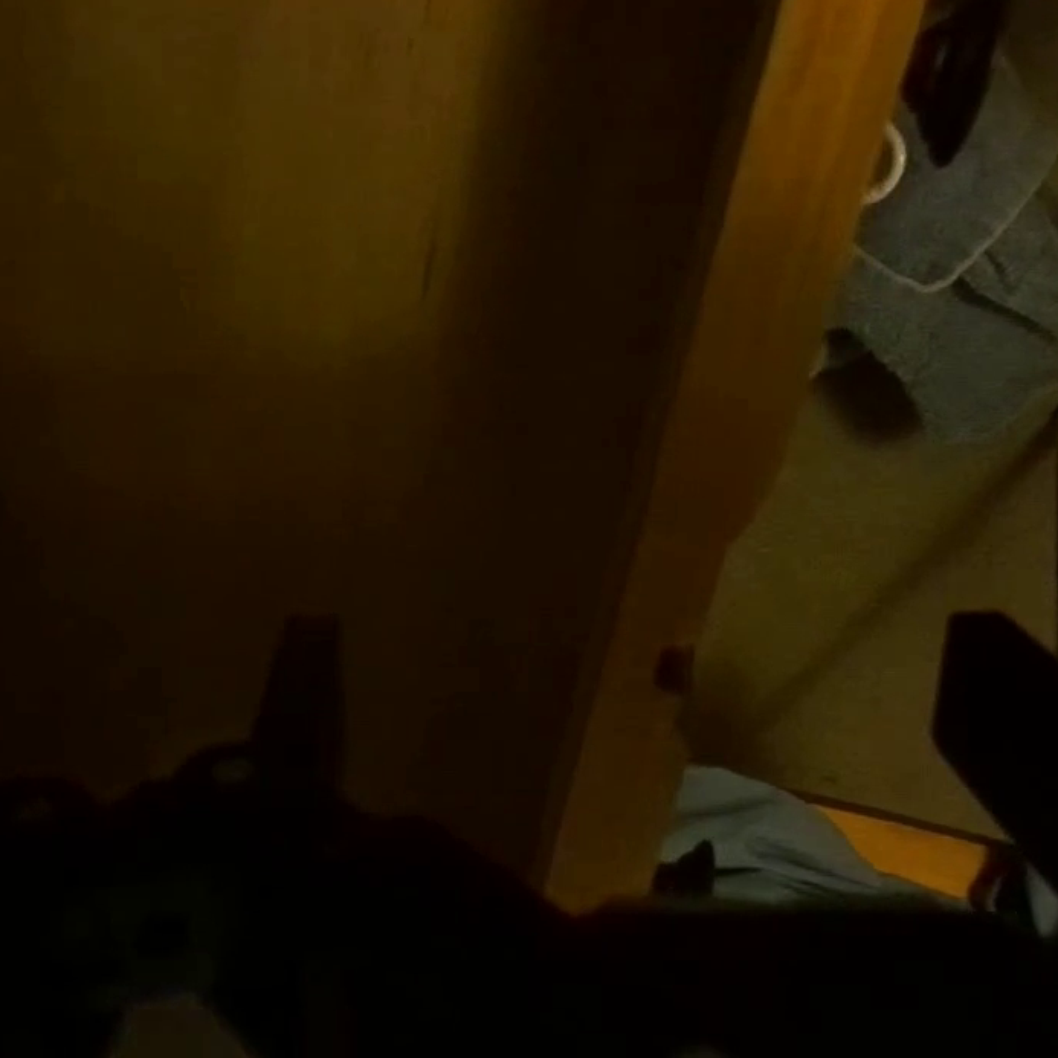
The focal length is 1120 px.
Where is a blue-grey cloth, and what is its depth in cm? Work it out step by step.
Location: (962, 292)
Opposite edges: (931, 434), (1030, 104)
Span in pixels = √((1030 − 931)² + (434 − 104)²) = 345 px
True span ≈ 19.0 cm
Depth = focal length × true span / span in pixels = 1120 × 19.0 / 345 = 61.7 cm
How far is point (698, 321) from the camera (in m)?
0.127
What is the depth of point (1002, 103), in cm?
61.9
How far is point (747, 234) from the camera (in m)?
0.125
